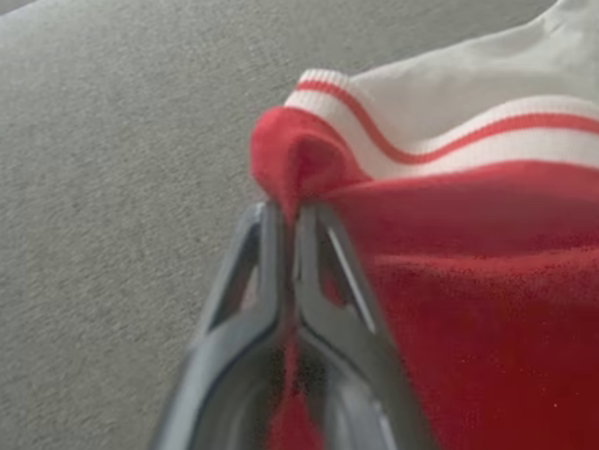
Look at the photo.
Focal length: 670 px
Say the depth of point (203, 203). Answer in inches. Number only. 7.3
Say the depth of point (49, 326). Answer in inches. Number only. 7.2
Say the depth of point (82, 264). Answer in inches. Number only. 7.4
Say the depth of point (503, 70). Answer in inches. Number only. 6.6
